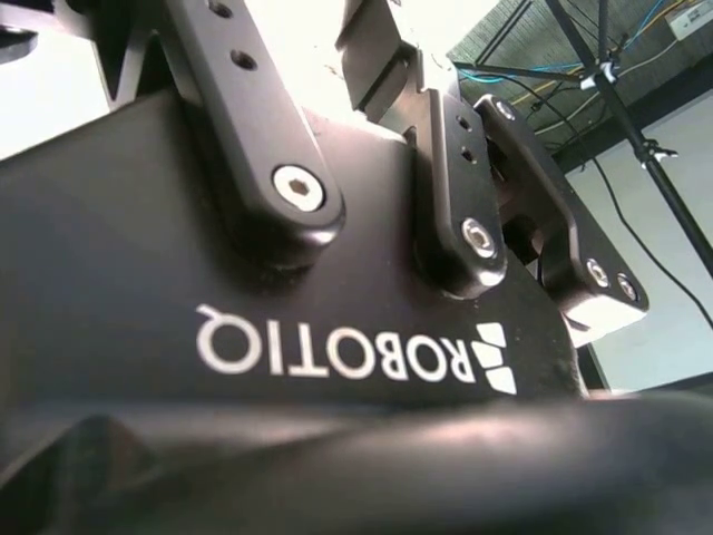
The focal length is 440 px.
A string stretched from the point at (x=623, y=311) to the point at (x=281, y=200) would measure 4.3 inches.
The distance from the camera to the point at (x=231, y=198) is 3.0 inches.
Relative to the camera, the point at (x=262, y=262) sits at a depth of 3.1 inches.
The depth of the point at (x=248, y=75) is 3.6 inches.
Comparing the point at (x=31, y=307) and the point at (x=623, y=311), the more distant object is the point at (x=623, y=311).
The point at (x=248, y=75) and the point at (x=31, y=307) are 2.3 inches apart.
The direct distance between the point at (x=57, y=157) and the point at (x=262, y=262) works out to 1.5 inches.
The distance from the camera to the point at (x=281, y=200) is 3.0 inches.
